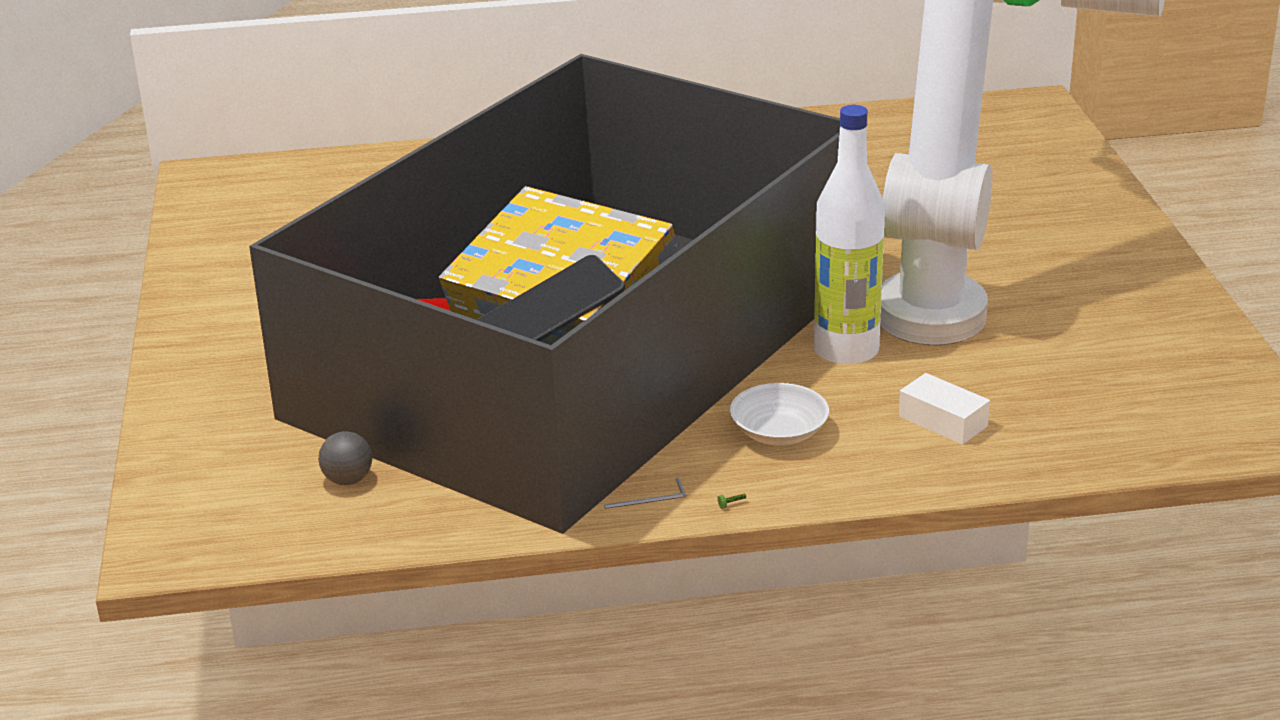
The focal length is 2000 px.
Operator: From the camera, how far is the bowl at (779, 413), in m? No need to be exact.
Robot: Estimated at 2.2m.
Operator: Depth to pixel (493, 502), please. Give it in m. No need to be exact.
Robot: It's about 2.1m away.
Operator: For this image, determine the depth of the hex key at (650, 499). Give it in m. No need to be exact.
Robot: Somewhere near 2.1m.
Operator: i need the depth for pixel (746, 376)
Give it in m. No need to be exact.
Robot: Approximately 2.3m.
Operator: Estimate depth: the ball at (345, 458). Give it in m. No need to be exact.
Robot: The ball at (345, 458) sits about 2.1m away.
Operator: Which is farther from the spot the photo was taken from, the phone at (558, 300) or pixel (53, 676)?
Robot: Pixel (53, 676) is deeper.
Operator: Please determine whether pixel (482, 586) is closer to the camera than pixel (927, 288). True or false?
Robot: False
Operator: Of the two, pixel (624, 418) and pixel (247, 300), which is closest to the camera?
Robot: The closer one is pixel (624, 418).
